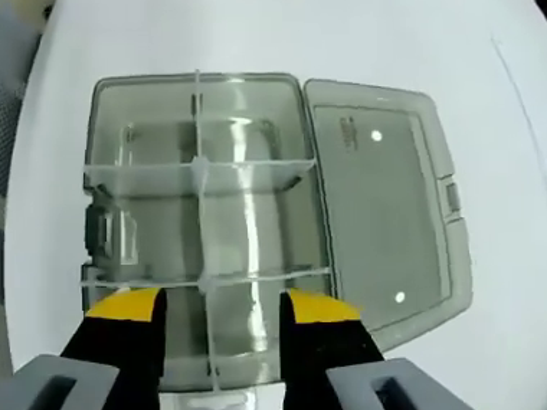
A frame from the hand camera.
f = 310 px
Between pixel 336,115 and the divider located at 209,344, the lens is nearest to the divider located at 209,344.
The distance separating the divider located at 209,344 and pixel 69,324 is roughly 3.5 inches.
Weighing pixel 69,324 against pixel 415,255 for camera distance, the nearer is pixel 69,324.
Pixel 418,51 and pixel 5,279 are 16.7 inches apart.
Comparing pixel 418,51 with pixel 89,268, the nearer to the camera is pixel 89,268.
